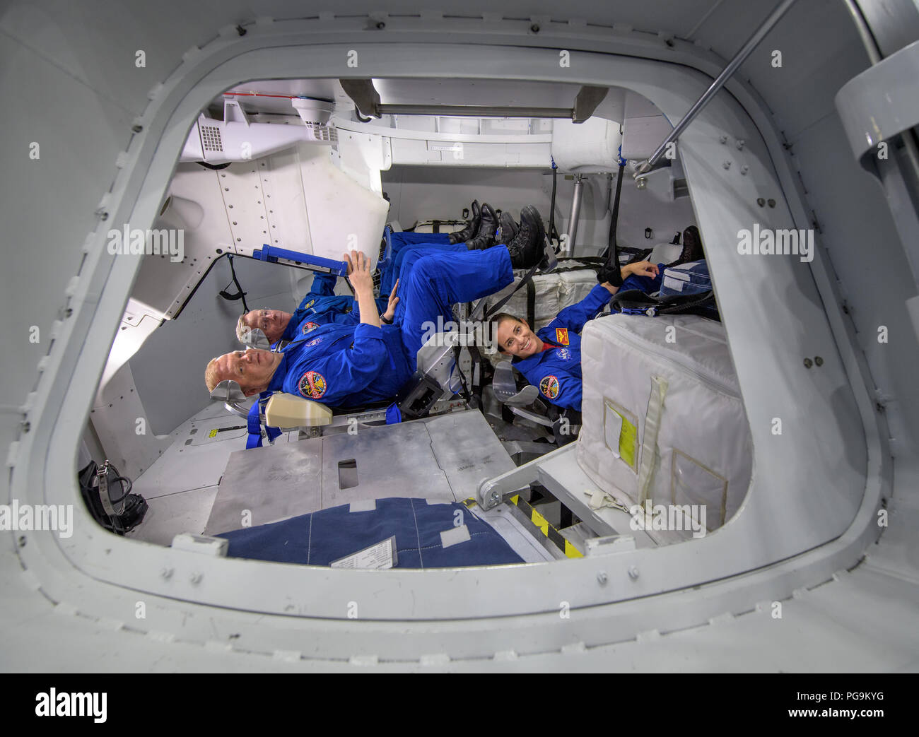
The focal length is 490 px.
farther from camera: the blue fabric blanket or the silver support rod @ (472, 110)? the silver support rod
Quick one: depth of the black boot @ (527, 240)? about 7.4 ft
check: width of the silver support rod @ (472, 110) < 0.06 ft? no
